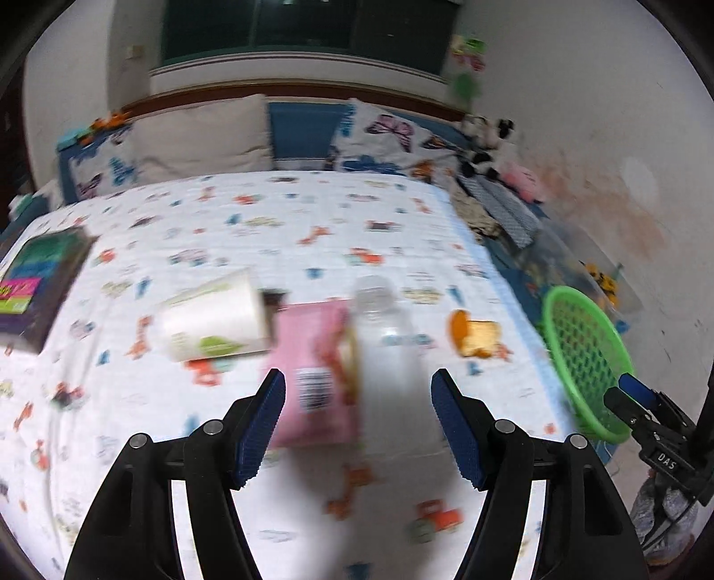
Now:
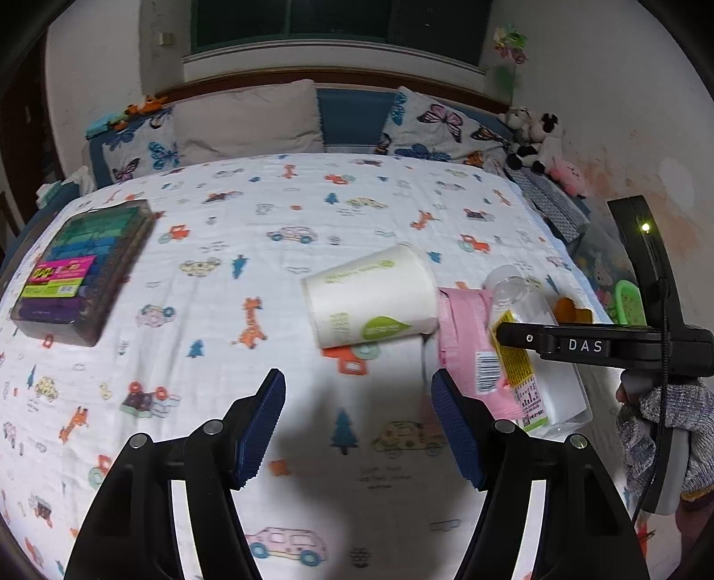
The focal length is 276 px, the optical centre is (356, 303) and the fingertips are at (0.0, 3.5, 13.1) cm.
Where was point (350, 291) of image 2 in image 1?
[190, 313]
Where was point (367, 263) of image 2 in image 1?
[208, 288]
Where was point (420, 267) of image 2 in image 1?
[247, 291]
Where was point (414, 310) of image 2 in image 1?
[241, 330]
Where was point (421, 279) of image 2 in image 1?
[246, 301]
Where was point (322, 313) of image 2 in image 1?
[168, 333]
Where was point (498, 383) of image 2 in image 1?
[332, 399]
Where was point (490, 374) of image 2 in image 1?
[317, 392]
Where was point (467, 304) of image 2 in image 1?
[304, 321]
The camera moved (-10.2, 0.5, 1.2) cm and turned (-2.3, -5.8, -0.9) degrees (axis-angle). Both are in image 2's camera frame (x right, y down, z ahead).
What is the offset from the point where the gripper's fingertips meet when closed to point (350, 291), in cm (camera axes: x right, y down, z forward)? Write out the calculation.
Same point in image 1: (190, 313)
Lens distortion: too large to triangulate
Estimated depth ≈ 17.6 cm
Right of the camera = (x − centre x) × depth ÷ focal length = (350 − 356) × 17.6 ÷ 276 = -0.4 cm
Down from the camera = (y − centre y) × depth ÷ focal length = (291 − 303) × 17.6 ÷ 276 = -0.8 cm
From the fingertips = (right, down, depth) − fingertips = (-0.4, -0.8, 17.6) − (0.0, 3.5, 13.1) = (-0.4, -4.3, 4.5) cm
Between the fingers? no
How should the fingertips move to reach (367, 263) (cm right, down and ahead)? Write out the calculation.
Same point in image 1: (208, 288)
Lens distortion: too large to triangulate
Estimated depth ≈ 18.8 cm
Right of the camera = (x − centre x) × depth ÷ focal length = (367 − 356) × 18.8 ÷ 276 = 0.7 cm
Down from the camera = (y − centre y) × depth ÷ focal length = (263 − 303) × 18.8 ÷ 276 = -2.7 cm
From the fingertips = (right, down, depth) − fingertips = (0.7, -2.7, 18.8) − (0.0, 3.5, 13.1) = (0.7, -6.2, 5.7) cm
Between the fingers? no
